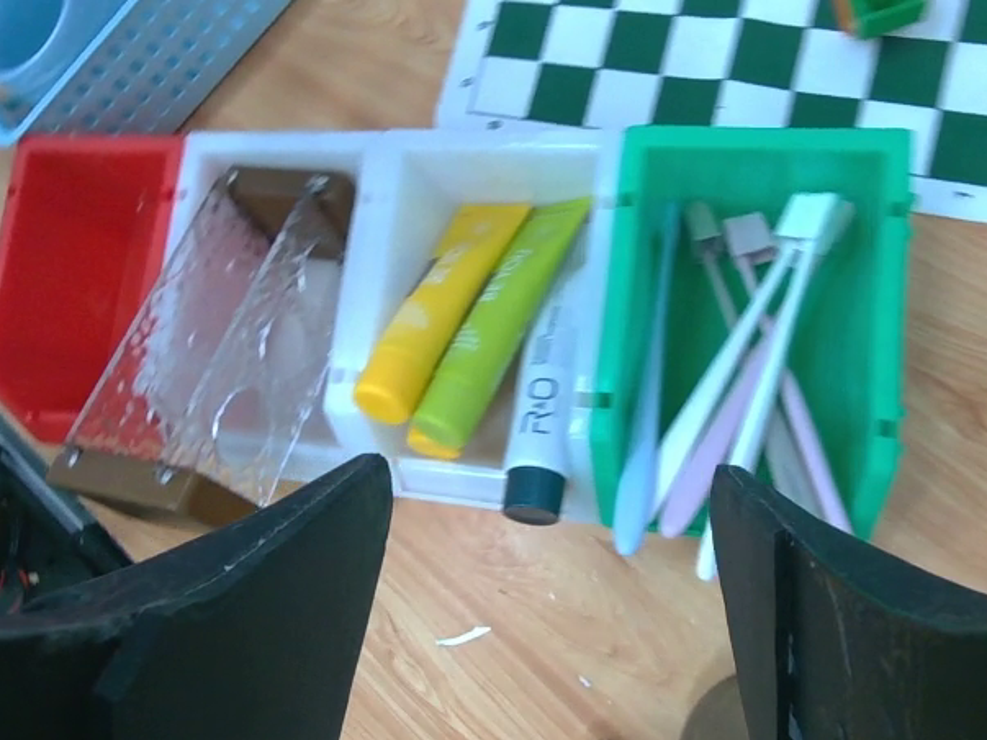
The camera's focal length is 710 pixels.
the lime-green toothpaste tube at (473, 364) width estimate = 28 millimeters
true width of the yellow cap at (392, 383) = 27 millimeters
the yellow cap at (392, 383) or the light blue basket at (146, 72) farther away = the light blue basket
